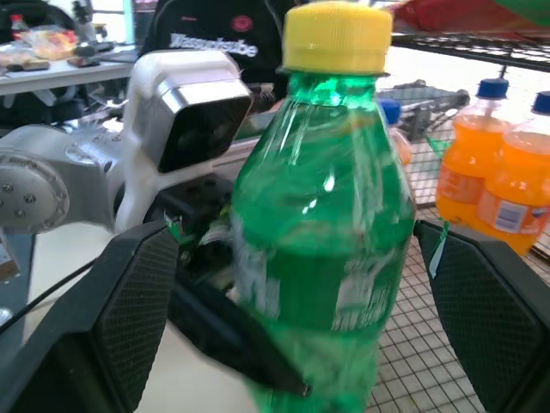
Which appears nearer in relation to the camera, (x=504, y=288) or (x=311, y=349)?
(x=504, y=288)

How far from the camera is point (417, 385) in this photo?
236mm

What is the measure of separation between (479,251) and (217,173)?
127mm

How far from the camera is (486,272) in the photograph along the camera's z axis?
6.9 centimetres

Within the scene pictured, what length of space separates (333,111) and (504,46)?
152 millimetres

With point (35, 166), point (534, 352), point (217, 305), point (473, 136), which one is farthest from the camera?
point (473, 136)

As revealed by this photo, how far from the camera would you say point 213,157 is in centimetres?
16.3

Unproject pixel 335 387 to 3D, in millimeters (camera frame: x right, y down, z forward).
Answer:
(24, 67, 124)

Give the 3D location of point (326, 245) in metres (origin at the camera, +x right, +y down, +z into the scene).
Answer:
(0.015, 0.011, 0.094)

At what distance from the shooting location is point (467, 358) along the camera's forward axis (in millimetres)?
76

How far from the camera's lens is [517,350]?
6.1cm

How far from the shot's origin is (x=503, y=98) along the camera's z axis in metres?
0.33

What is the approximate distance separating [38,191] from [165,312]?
156mm

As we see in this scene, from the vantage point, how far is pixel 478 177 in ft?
1.15

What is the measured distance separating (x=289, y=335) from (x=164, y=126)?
86mm

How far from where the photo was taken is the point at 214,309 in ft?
0.39

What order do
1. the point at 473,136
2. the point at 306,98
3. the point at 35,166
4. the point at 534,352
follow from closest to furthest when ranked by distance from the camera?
the point at 534,352 → the point at 306,98 → the point at 35,166 → the point at 473,136

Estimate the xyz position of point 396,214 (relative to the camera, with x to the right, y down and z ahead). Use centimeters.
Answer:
(3.6, 0.3, 9.9)

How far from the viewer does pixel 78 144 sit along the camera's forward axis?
0.664 ft

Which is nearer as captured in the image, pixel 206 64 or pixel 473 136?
pixel 206 64

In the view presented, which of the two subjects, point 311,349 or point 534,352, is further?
point 311,349

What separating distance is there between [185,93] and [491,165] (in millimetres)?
329

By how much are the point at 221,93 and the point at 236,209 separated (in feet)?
0.16
